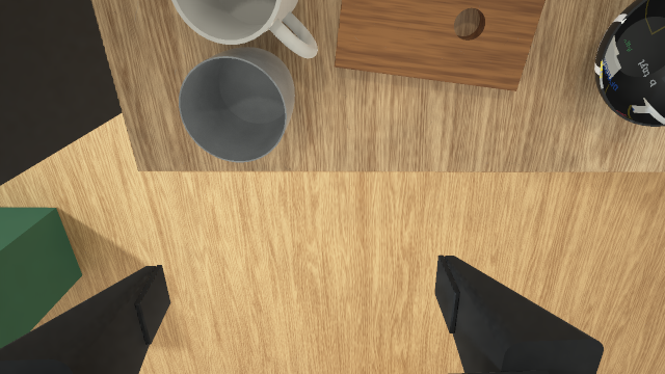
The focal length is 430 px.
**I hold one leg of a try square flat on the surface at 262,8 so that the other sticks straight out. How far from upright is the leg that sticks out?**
about 0 deg

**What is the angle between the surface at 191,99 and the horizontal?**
about 88 deg

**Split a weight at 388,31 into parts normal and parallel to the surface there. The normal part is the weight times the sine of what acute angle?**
about 90 deg

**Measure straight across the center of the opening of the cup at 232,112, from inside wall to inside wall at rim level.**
about 0.08 metres

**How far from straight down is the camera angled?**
about 28 deg

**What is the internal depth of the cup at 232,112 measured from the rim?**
about 0.07 metres

